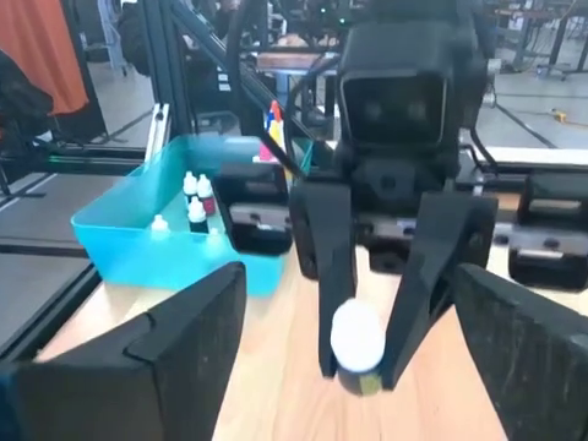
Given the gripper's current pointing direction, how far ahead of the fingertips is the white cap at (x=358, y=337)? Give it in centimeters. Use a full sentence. Counting only the direction the gripper points, the white cap at (x=358, y=337) is ahead of the jaw tips by 1.7 centimeters.
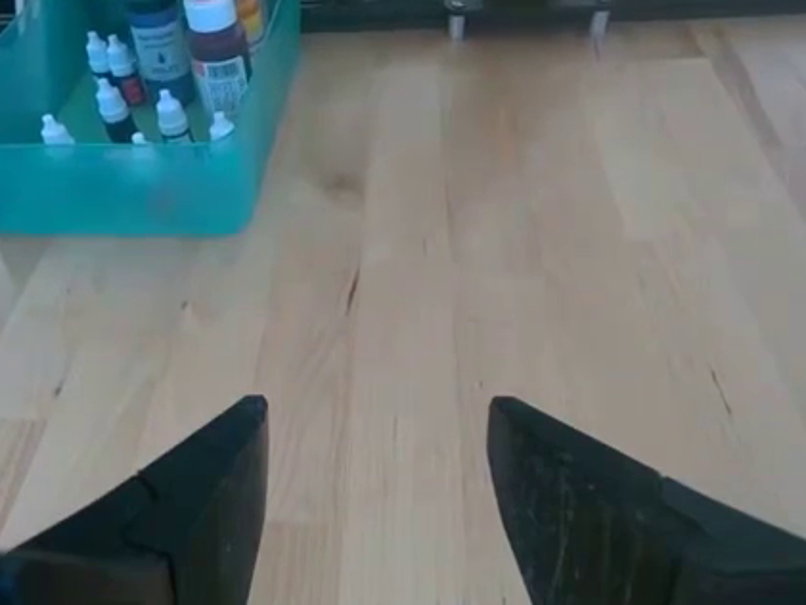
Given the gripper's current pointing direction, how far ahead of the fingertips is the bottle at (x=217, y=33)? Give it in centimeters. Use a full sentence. Counting only the direction the gripper points, the bottle at (x=217, y=33) is ahead of the jaw tips by 28.4 centimeters.
